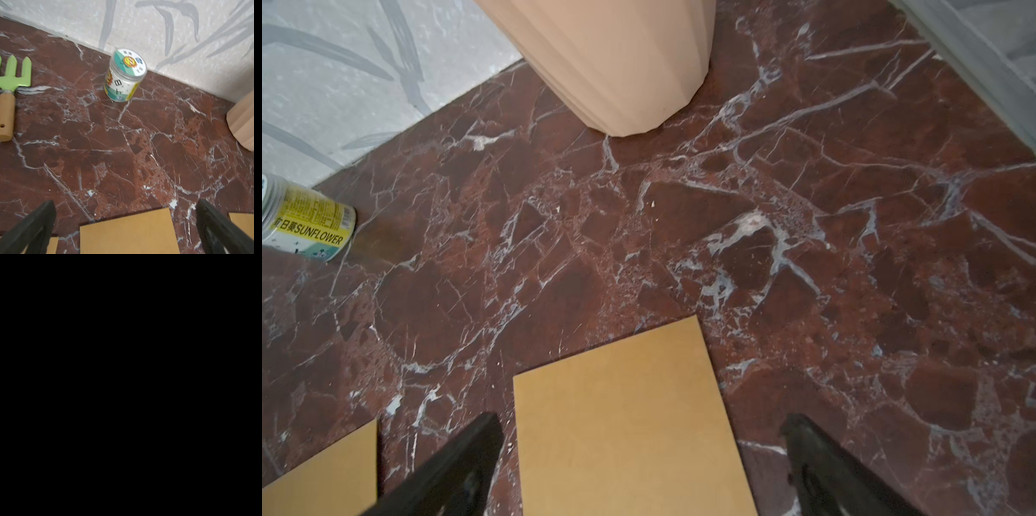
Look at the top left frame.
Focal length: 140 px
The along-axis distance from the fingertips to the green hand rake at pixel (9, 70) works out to 0.242m.
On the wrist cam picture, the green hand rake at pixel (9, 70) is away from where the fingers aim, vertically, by 0.052m up.
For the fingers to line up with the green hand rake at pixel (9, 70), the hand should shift 0.230m left.
